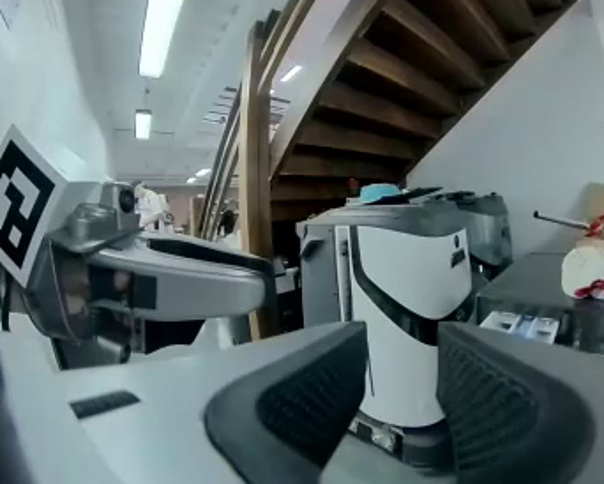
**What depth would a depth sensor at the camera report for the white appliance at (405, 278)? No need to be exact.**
approximately 84 cm

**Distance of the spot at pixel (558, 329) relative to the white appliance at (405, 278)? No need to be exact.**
approximately 51 cm

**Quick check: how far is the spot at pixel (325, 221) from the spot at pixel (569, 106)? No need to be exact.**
approximately 181 cm

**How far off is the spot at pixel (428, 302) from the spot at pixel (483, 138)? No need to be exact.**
approximately 154 cm

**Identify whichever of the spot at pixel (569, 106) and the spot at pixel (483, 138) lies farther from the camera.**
the spot at pixel (483, 138)

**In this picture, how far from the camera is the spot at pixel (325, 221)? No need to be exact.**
approximately 108 cm

